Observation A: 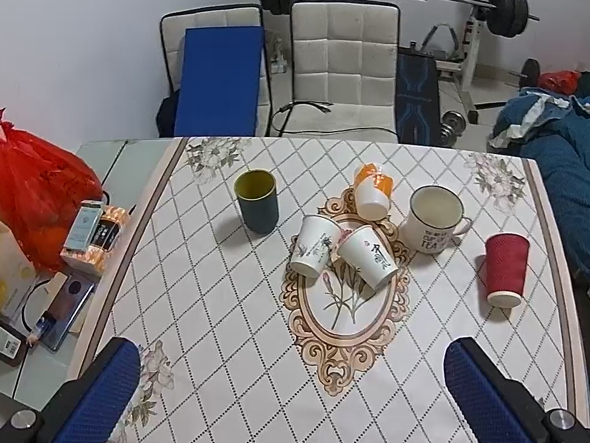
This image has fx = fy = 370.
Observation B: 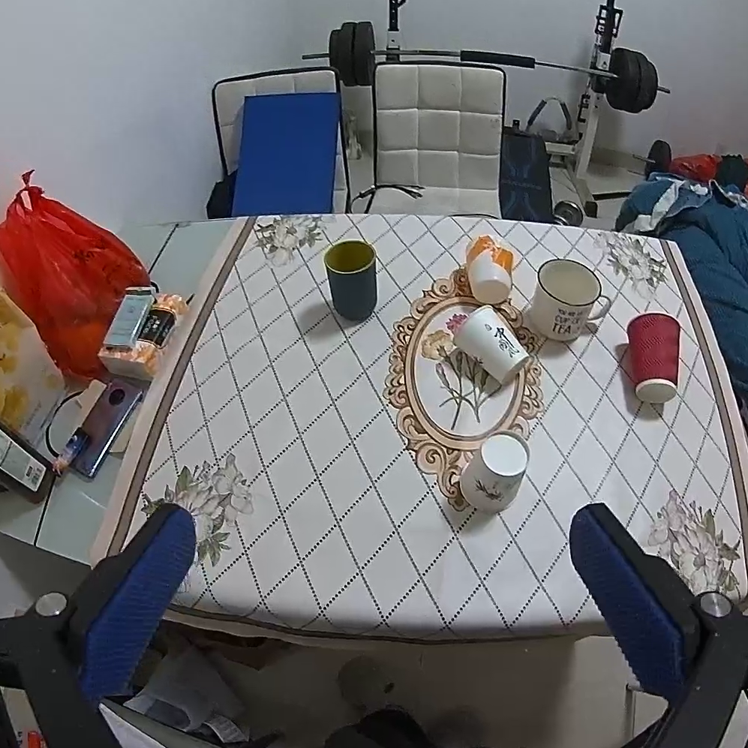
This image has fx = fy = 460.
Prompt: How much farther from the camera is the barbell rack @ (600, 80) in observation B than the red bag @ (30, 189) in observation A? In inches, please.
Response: 42.9 inches

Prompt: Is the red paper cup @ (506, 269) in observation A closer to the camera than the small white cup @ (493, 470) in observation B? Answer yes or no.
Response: no

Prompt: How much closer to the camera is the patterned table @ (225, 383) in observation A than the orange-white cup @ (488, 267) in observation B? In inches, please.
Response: 4.9 inches

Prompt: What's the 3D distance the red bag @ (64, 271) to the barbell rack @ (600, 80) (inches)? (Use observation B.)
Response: roughly 88.5 inches

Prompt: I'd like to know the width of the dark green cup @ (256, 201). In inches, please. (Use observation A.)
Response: roughly 2.6 inches

